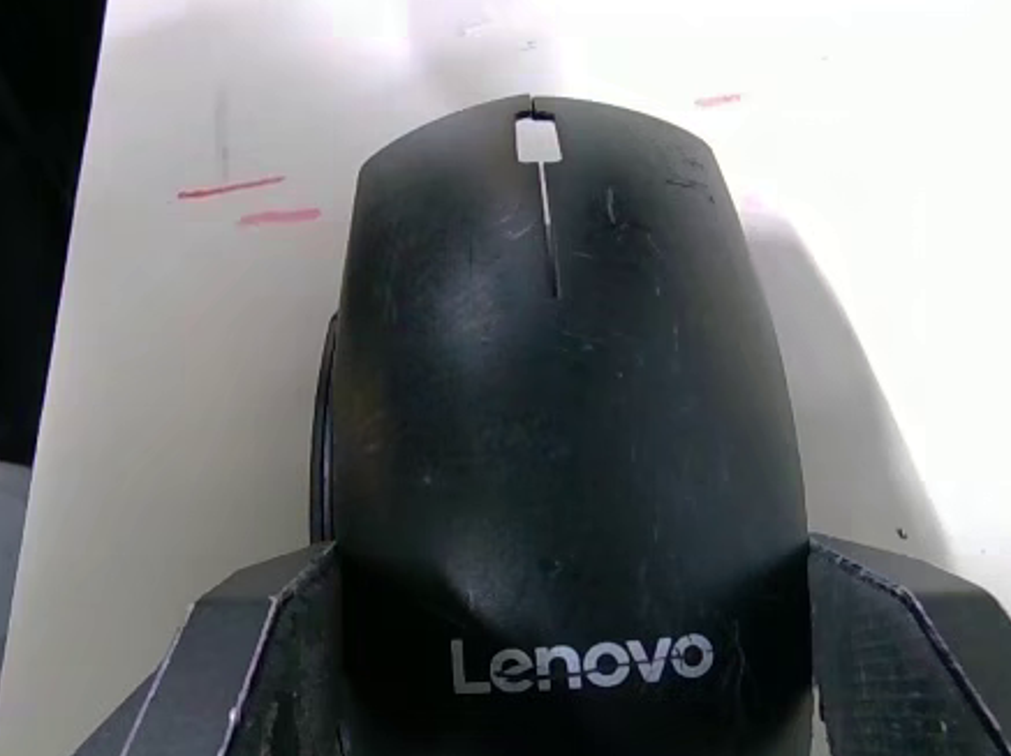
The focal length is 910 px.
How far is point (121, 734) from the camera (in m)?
0.06
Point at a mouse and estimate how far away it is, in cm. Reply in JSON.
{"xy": [561, 493], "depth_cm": 9.0}
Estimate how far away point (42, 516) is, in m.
0.15
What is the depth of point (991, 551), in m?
0.12
